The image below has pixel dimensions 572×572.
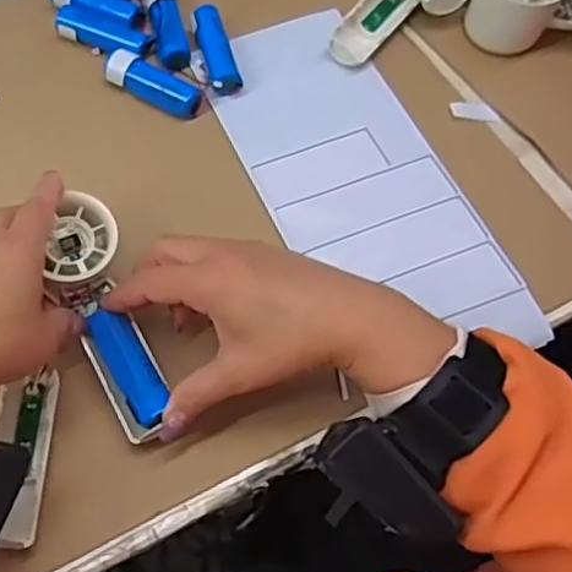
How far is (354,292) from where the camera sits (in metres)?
0.39

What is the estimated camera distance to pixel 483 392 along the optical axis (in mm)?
364

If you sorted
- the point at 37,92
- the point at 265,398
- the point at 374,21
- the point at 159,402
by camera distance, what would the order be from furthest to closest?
the point at 374,21 > the point at 37,92 > the point at 265,398 > the point at 159,402

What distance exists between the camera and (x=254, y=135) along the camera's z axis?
1.709ft

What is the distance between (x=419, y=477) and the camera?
1.212 feet

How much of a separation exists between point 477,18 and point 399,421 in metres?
0.34

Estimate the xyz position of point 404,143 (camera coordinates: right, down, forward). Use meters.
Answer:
(0.080, -0.101, 0.532)

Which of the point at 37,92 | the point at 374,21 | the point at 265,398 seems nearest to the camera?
the point at 265,398

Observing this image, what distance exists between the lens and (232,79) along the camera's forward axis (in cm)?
51.6

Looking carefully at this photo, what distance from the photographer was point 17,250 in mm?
350

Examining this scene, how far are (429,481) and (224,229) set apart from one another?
0.783 ft

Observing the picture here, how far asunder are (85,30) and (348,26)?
7.75 inches

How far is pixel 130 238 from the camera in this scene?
1.738 ft

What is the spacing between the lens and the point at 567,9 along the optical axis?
561 millimetres

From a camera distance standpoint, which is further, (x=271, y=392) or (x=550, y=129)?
(x=550, y=129)

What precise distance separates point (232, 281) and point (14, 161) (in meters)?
0.23

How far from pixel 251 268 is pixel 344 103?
8.33 inches

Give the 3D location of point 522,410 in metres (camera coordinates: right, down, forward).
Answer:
(0.106, 0.057, 0.366)

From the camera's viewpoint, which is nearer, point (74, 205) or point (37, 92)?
point (74, 205)

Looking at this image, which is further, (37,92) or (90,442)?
(37,92)

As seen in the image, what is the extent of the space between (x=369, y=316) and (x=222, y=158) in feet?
0.68

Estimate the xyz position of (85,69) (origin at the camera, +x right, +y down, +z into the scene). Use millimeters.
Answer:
(-152, -164, 530)

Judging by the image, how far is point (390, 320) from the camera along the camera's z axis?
14.87 inches
